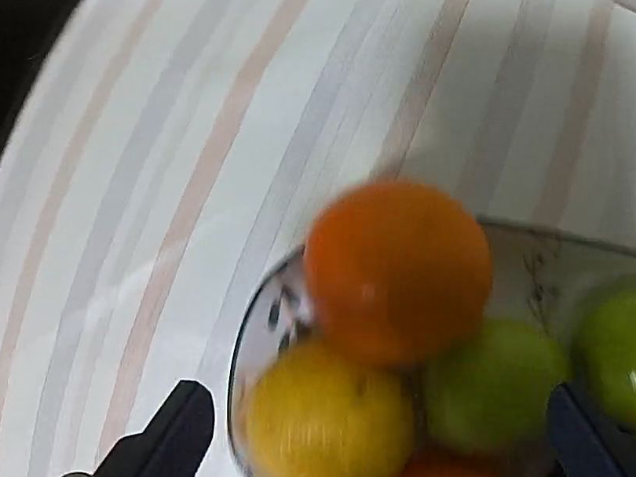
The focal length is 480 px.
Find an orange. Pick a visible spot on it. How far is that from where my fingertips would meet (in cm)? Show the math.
Where the fingertips would meet: at (377, 377), depth ≈ 13.1 cm
Orange: at (397, 268), depth ≈ 14.2 cm
Forward = object depth - fingertip depth = 14.2 - 13.1 = 1.1 cm
Right of the fingertips ≈ 0.6 cm
Down from the fingertips ≈ -3.0 cm
Distance = sqrt(forward^2 + right^2 + down^2) = sqrt(1.1^2 + 0.6^2 + (-3.0)^2) = 3.3 cm
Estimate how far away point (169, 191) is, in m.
0.226
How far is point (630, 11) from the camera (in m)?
0.235
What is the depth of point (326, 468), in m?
0.145
